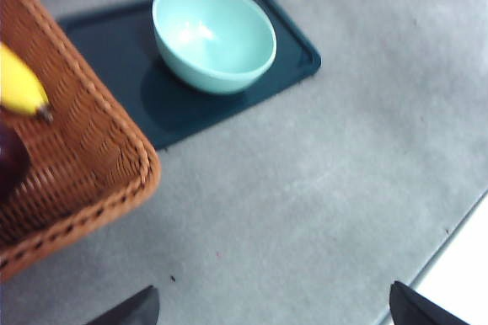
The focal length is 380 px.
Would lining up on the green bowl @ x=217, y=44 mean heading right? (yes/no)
no
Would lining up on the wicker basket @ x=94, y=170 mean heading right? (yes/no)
no
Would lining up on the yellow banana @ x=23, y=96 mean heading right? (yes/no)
no
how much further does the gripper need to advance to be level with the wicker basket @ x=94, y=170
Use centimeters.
roughly 20.1 centimeters
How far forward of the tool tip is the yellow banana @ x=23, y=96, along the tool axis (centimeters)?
roughly 18.7 centimeters
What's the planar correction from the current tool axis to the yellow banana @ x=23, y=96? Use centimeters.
left by 18.7 centimeters, then up by 4.5 centimeters
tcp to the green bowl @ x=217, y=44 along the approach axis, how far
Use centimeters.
roughly 35.9 centimeters
